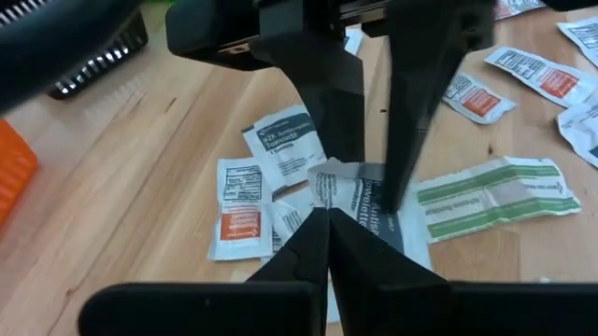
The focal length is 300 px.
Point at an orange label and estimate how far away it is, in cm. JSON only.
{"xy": [241, 223], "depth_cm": 16.7}
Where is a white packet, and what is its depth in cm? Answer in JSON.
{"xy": [565, 84], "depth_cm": 19.8}
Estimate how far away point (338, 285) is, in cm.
8.7
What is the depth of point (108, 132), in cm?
21.4
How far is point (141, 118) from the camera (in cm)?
21.8
